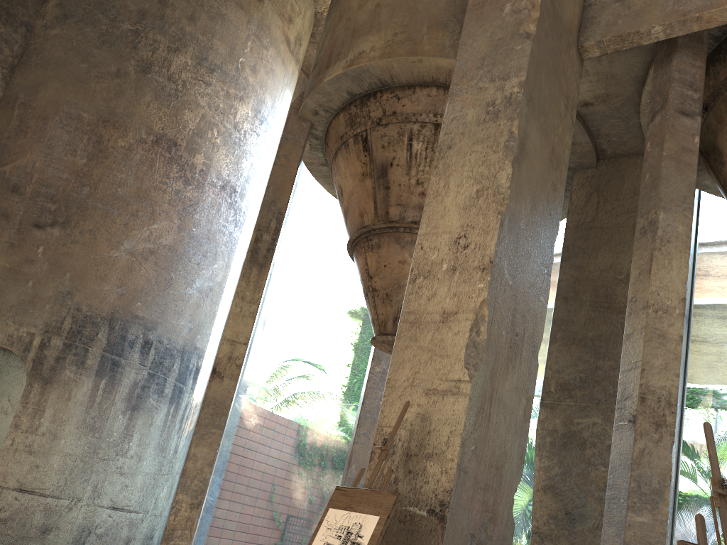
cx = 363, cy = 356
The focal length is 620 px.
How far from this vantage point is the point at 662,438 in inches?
181

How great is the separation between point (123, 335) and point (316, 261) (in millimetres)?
16820

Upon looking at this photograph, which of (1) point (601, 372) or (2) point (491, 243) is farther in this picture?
(1) point (601, 372)

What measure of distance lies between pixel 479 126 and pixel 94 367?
662 centimetres

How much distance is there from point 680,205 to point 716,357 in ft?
139

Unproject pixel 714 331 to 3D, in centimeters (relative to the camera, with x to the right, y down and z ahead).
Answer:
(2293, -168, 4074)

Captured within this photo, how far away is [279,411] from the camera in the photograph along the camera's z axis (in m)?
38.2

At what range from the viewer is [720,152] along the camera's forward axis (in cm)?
619

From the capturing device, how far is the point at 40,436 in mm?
8381

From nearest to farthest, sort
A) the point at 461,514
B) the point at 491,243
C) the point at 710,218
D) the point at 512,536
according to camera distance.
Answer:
the point at 461,514 < the point at 491,243 < the point at 512,536 < the point at 710,218

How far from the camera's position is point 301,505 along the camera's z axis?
37.0 meters

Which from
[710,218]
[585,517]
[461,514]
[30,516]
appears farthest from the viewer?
[710,218]

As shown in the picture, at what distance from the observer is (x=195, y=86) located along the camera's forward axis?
33.5 feet

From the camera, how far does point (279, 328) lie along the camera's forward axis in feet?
81.2

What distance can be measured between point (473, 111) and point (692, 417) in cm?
5126

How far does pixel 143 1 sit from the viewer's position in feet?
32.8

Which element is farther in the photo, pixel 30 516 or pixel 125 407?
pixel 125 407

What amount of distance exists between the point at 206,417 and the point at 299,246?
19552 millimetres

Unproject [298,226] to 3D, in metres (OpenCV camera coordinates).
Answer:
(-2.74, -5.52, 26.32)

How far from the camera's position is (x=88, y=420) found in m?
8.77

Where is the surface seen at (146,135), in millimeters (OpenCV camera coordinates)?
(-3353, -3429, 9647)

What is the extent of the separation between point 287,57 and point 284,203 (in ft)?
18.7

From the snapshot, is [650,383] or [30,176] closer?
[650,383]
